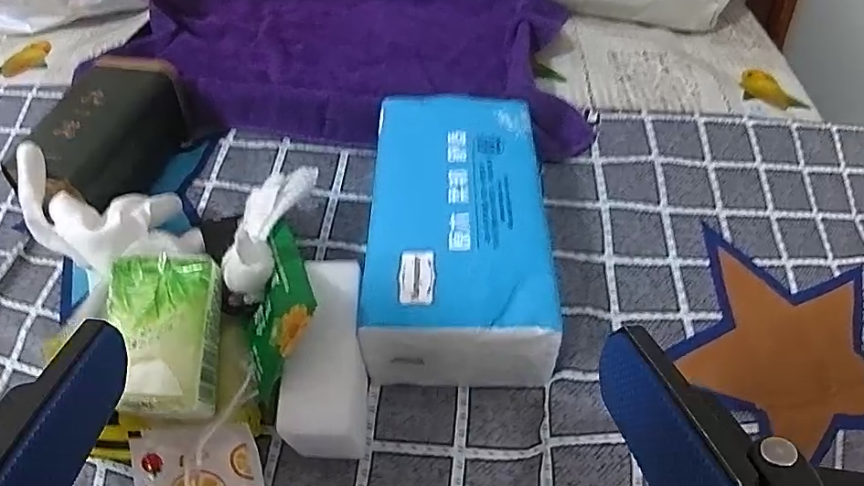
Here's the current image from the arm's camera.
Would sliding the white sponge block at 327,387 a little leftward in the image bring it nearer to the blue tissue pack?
No
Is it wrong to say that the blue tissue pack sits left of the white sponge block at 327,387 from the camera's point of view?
Yes
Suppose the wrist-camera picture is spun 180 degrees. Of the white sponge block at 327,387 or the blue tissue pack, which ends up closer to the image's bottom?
The blue tissue pack
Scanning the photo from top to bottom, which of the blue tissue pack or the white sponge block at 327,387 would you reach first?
The blue tissue pack
